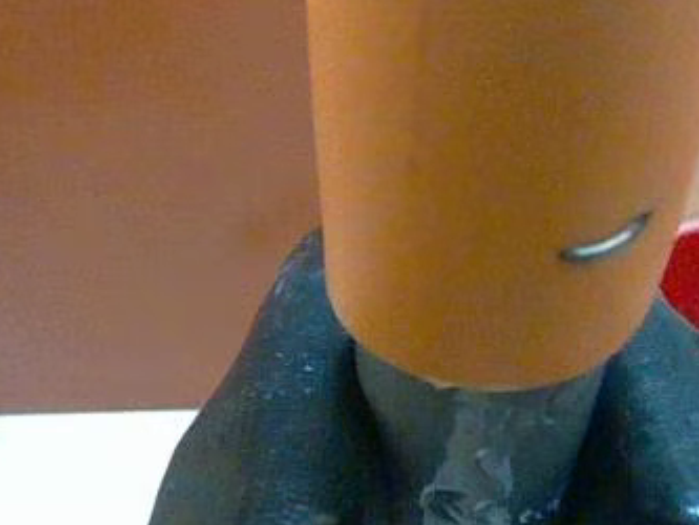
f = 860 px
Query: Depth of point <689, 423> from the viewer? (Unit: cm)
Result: 6.3
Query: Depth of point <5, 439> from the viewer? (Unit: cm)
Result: 101.9
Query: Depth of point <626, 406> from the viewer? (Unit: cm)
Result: 6.6
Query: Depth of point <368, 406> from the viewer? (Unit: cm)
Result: 7.0
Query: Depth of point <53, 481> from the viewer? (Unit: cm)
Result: 97.3
